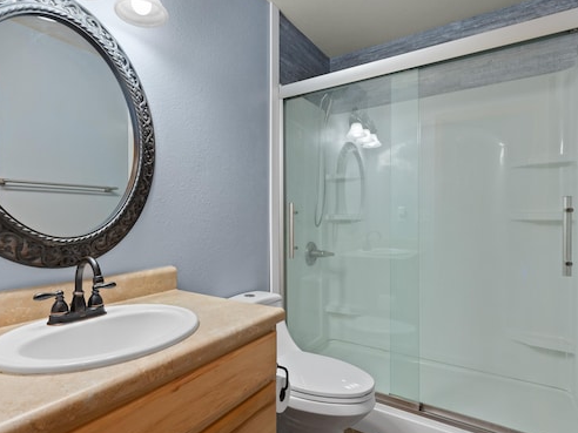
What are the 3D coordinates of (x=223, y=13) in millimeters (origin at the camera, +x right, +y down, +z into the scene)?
(-324, -992, 1646)

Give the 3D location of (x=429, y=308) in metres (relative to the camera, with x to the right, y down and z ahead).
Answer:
(0.91, 0.60, 2.32)

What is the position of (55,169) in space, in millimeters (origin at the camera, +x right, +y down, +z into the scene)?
(-722, -145, 986)

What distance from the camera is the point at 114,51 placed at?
113 centimetres

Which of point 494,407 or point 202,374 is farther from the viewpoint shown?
point 494,407

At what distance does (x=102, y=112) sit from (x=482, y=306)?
7.69 ft

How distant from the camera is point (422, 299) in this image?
230 cm

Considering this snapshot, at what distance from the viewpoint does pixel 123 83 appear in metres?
1.16

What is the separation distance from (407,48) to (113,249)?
7.69ft

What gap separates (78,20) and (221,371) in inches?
44.8

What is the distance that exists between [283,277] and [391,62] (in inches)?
52.2

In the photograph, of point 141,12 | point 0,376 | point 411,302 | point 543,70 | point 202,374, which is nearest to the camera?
point 0,376

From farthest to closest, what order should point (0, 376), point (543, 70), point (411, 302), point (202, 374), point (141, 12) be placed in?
point (411, 302), point (543, 70), point (141, 12), point (202, 374), point (0, 376)

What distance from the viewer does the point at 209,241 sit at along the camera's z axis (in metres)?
1.56

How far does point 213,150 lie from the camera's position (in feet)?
5.15

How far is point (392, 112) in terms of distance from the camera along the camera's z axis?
76.4 inches

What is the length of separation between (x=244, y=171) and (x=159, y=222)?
24.7 inches

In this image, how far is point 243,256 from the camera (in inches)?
71.0

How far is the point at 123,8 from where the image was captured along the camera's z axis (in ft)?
3.45

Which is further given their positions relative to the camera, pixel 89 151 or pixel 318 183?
pixel 318 183

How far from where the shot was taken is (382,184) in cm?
204

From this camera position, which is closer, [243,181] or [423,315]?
[243,181]

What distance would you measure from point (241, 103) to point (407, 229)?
1.14 m
